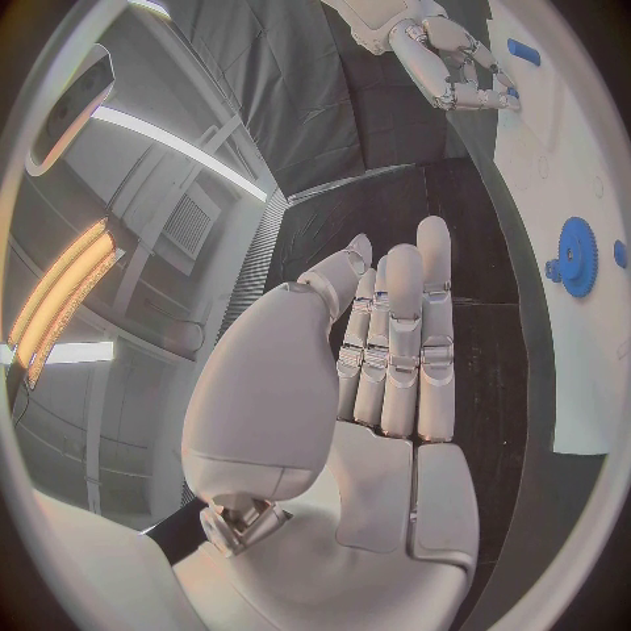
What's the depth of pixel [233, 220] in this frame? The camera is 1.577 meters from pixel [233, 220].
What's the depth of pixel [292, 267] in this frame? The camera is 0.977 meters from pixel [292, 267].
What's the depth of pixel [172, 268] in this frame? The camera is 1.153 meters from pixel [172, 268].
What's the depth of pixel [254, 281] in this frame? The camera is 1.080 meters from pixel [254, 281].
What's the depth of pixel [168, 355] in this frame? The camera is 1.064 meters from pixel [168, 355].
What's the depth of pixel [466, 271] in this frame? The camera is 0.597 meters from pixel [466, 271].
